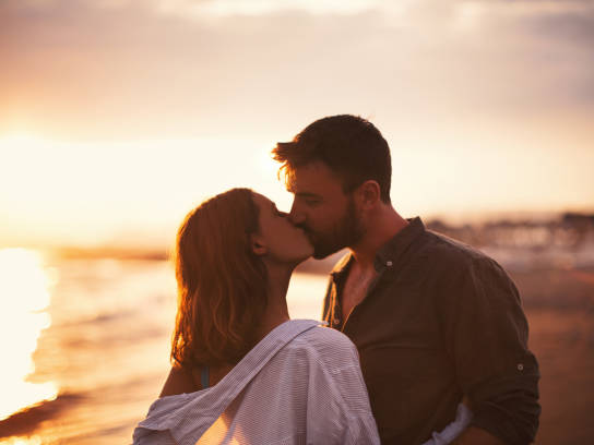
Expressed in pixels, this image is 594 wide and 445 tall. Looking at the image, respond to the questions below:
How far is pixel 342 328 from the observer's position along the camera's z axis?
10.5 ft

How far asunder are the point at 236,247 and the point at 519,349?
4.39ft

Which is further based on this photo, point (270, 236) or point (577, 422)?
point (577, 422)

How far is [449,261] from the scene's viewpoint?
9.37 ft

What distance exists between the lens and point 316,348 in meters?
2.16

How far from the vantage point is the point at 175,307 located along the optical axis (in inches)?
731

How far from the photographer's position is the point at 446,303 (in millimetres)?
2776

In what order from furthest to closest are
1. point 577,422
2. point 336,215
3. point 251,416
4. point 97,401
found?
point 97,401, point 577,422, point 336,215, point 251,416

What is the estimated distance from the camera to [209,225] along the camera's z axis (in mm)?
2668

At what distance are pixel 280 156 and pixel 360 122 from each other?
0.51 meters

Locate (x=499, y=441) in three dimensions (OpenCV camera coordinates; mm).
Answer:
(871, 942, 2543)

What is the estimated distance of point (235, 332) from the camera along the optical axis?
246cm

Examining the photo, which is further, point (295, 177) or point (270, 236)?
point (295, 177)

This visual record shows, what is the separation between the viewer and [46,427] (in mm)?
6952

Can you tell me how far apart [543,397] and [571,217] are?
54.9 meters

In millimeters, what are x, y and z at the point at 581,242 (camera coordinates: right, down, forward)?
(23195, 1647, 48294)

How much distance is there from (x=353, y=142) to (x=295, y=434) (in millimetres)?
1756

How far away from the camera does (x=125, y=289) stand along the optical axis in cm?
2539

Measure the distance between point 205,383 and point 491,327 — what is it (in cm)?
128

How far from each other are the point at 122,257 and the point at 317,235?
70819 mm

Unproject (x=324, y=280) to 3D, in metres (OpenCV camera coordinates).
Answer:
(1.22, 2.56, 25.78)

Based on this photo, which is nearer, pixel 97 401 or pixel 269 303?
pixel 269 303

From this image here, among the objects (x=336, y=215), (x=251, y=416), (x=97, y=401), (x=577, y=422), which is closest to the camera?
(x=251, y=416)
